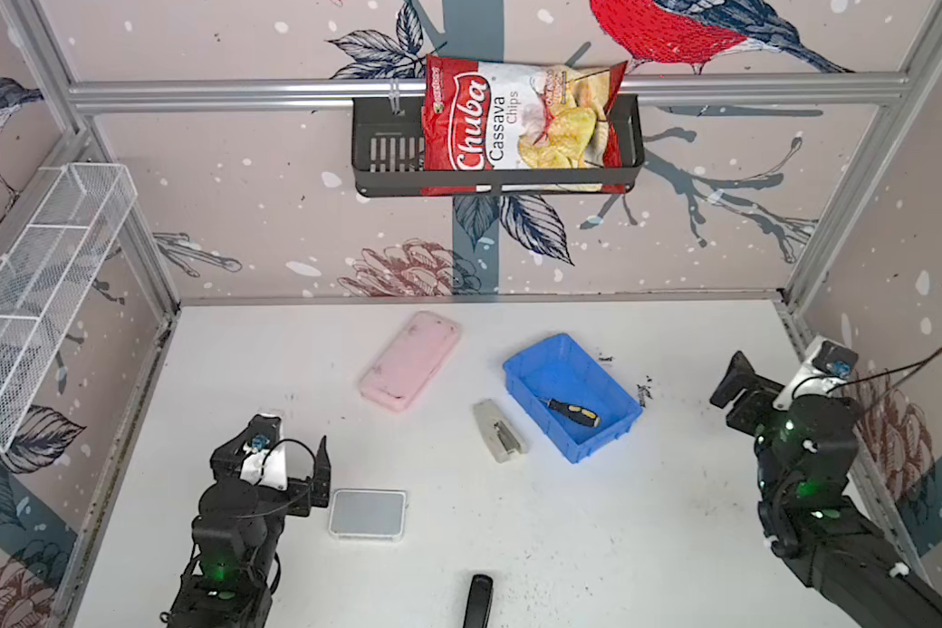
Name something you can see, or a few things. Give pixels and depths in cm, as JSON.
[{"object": "black yellow handled screwdriver", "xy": [585, 416], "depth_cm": 103.7}, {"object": "grey small stapler", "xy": [502, 441], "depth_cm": 100.2}, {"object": "grey square tin box", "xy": [355, 515], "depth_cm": 94.2}, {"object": "pink phone case", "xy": [395, 377], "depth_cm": 109.9}, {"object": "blue plastic bin", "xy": [558, 368], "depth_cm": 112.3}, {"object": "red cassava chips bag", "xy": [481, 114], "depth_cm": 89.0}]
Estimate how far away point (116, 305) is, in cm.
112.6
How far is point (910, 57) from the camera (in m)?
0.915
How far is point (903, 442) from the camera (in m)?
0.988
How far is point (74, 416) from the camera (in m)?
0.981
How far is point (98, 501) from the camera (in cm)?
103.0
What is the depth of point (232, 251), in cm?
119.8
